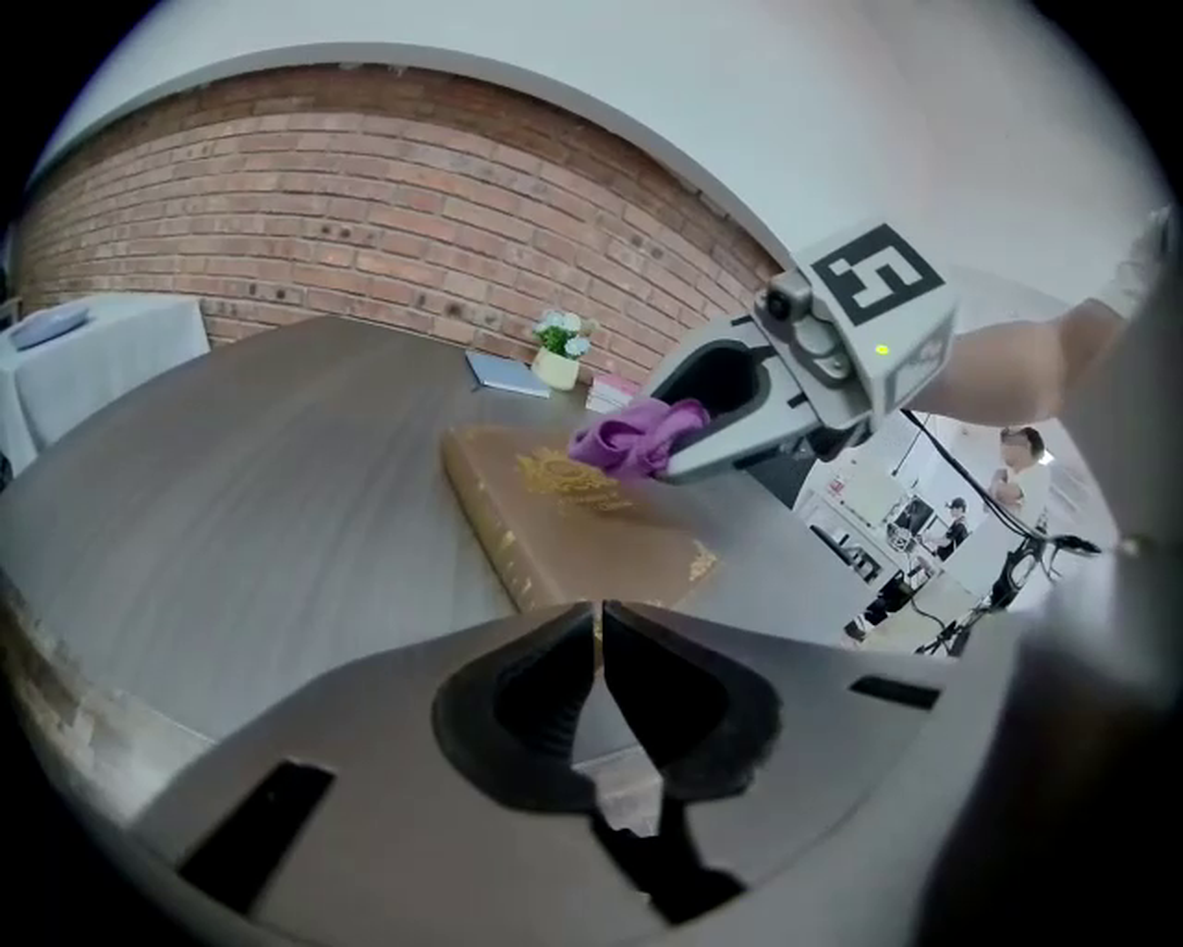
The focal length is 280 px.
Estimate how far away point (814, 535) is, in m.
0.548
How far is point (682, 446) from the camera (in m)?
0.157
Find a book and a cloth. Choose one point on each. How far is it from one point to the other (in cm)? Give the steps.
Book: at (555, 509), depth ~ 18.9 cm
Cloth: at (638, 433), depth ~ 15.8 cm
Offset in the image plane ~ 7.1 cm
Depth offset = 18.9 - 15.8 = 3.1 cm
Distance = sqrt(offset in the image plane**2 + depth offset**2) = sqrt(7.1**2 + 3.1**2) = 7.7 cm
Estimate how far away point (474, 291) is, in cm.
60.3
